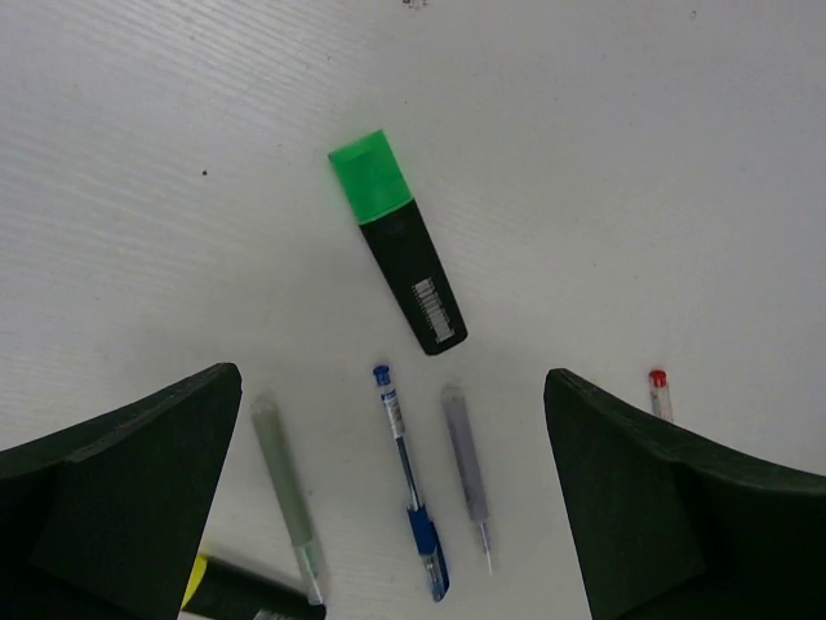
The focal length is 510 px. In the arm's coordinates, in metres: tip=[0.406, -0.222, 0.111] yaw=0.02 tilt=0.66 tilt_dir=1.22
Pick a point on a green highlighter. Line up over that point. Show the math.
Green highlighter: pixel (365, 167)
Spot straight below the gripper: (342, 303)
Offset right in the picture ≈ 0.009 m
Offset up in the picture ≈ 0.061 m
Picture right, in the arm's axes = (cos(yaw), sin(yaw)) = (cos(0.02), sin(0.02)) = (1.000, 0.020)
Picture up, in the arm's axes = (-sin(yaw), cos(yaw)) = (-0.020, 1.000)
Move = offset right × picture right + offset up × picture up = 0.009 × (1.000, 0.020) + 0.061 × (-0.020, 1.000) = (0.008, 0.061) m
Goal = tip + move = (0.406, -0.222) + (0.008, 0.061) = (0.414, -0.161) m
Distance to move = √(0.008² + 0.061²) = 0.062 m
Lined up to begin with (within 0.02 m)? 0.062 ≥ 0.02, so no
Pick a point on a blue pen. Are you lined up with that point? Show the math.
Blue pen: pixel (422, 528)
Spot straight below the gripper: (342, 303)
Offset right in the picture ≈ 0.037 m
Offset up in the picture ≈ -0.127 m
Picture right, in the arm's axes = (cos(yaw), sin(yaw)) = (cos(0.02), sin(0.02)) = (1.000, 0.020)
Picture up, in the arm's axes = (-sin(yaw), cos(yaw)) = (-0.020, 1.000)
Move = offset right × picture right + offset up × picture up = 0.037 × (1.000, 0.020) + (-0.127) × (-0.020, 1.000) = (0.040, -0.126) m
Goal = tip + move = (0.406, -0.222) + (0.040, -0.126) = (0.446, -0.348) m
Distance to move = √(0.040² + (-0.126)²) = 0.132 m
Lined up (within 0.02 m)? 0.132 ≥ 0.02, so no
